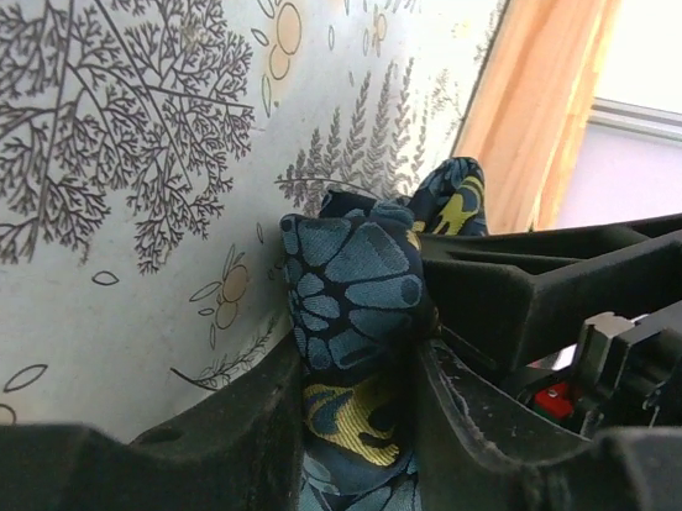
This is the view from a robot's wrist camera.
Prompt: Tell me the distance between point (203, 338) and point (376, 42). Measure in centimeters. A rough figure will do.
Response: 10 cm.

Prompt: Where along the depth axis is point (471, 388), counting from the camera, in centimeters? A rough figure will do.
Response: 9 cm.

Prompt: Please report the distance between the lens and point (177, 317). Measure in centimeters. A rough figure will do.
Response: 11 cm.

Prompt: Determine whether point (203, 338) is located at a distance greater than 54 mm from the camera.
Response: Yes.

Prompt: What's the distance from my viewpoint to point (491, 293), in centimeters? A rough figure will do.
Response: 11 cm.

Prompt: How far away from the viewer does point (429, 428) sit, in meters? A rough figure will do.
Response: 0.11 m.

